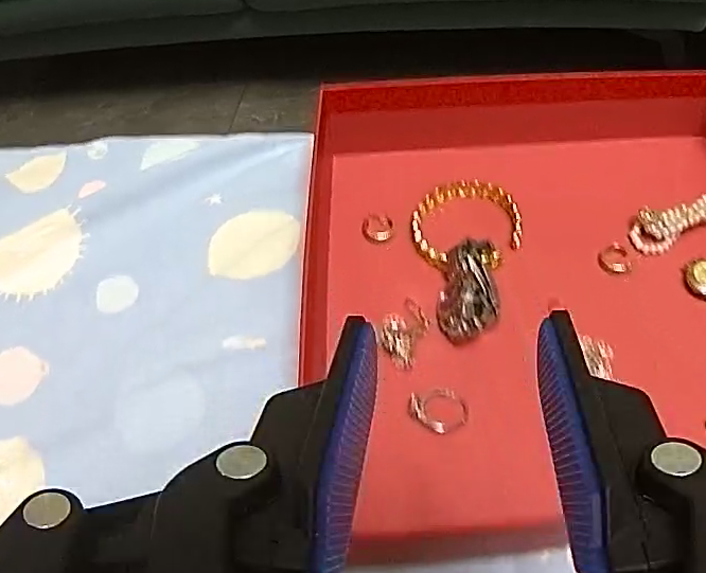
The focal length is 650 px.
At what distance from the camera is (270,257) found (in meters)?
0.339

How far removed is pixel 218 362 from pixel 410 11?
0.690 metres

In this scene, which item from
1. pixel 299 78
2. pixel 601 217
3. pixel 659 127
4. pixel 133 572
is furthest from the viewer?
pixel 299 78

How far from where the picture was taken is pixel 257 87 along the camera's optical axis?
1107mm

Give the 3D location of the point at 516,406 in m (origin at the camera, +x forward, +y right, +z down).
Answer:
(0.272, 0.068, 0.052)

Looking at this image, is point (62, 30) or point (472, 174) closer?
point (472, 174)

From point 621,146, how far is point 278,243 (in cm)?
20.9

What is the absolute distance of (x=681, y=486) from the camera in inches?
2.71

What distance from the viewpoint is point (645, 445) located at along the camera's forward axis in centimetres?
7.9

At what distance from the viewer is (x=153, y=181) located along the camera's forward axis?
380 millimetres

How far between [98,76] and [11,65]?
0.279 meters

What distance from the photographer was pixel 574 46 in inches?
43.20

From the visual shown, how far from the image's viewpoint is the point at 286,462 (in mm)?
91

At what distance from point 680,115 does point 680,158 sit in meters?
0.026

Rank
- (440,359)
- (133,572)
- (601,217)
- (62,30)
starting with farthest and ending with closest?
(62,30) → (601,217) → (440,359) → (133,572)

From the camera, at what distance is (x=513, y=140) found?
367mm

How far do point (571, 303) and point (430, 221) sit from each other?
86 mm

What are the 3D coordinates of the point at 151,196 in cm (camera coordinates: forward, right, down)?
(37.3, -12.0, -4.9)

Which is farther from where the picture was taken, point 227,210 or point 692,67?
point 692,67

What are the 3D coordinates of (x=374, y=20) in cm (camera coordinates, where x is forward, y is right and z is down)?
(85.7, 2.4, -36.5)

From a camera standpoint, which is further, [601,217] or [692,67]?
[692,67]

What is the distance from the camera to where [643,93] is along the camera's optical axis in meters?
0.339
